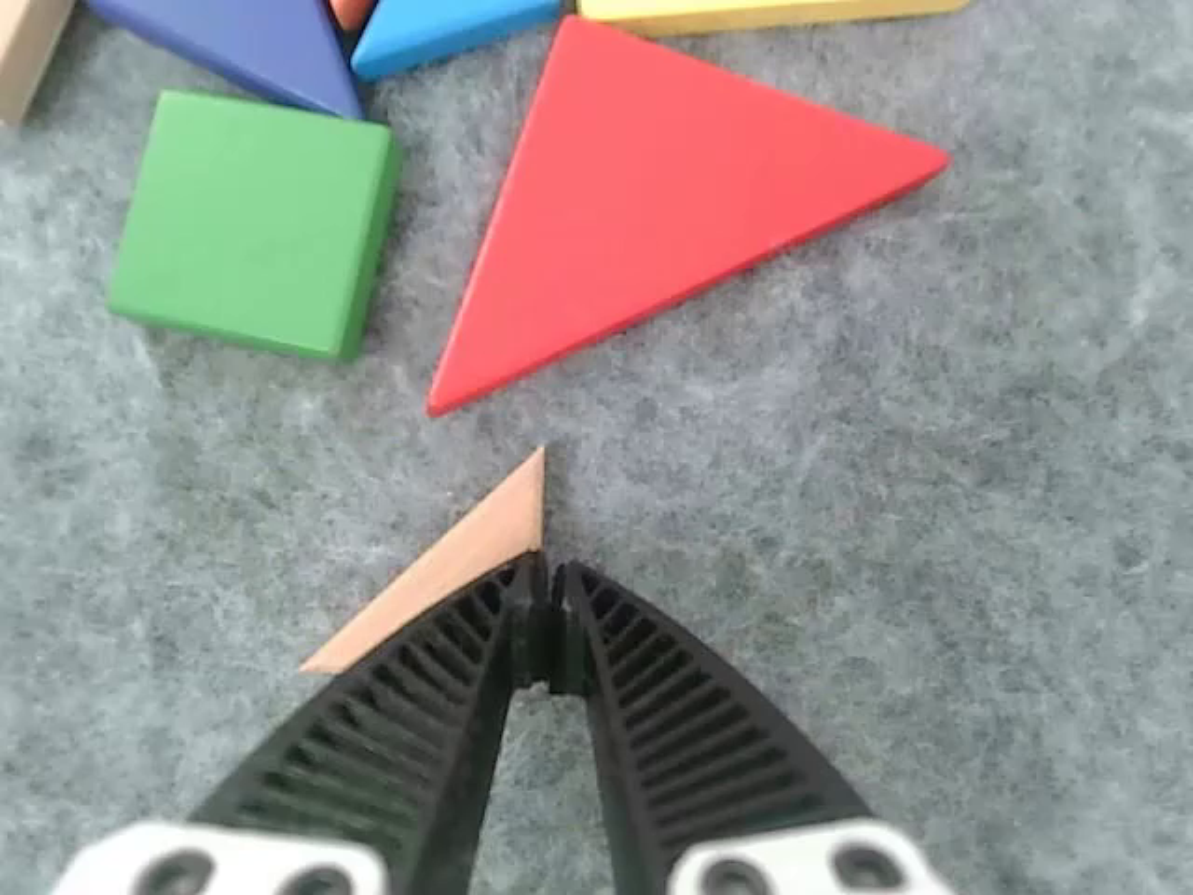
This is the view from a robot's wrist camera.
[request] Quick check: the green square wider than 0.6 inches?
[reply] Yes.
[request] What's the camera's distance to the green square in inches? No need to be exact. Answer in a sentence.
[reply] I'd estimate 5 inches.
